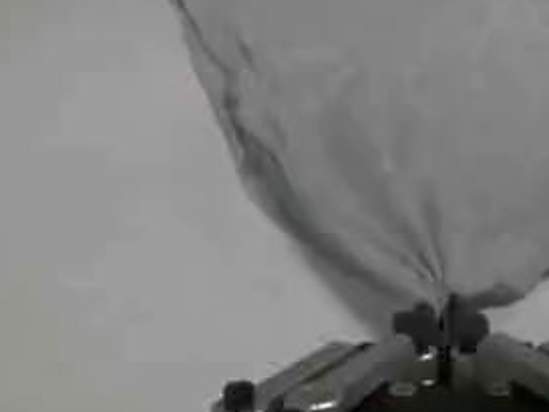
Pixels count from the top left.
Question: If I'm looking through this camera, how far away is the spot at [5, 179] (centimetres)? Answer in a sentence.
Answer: The range from the camera to the spot at [5, 179] is 30.8 cm.

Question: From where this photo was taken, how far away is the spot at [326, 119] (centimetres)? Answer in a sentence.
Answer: Looking through the camera, the spot at [326, 119] is about 33.6 cm away.

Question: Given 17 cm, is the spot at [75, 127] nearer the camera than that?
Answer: no

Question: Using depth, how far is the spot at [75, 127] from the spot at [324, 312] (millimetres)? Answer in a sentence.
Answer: Going straight from the spot at [75, 127] to the spot at [324, 312] covers 171 mm.

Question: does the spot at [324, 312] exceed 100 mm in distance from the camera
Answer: yes

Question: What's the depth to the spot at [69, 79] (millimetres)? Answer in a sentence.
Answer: The z-distance from the camera to the spot at [69, 79] is 382 mm.

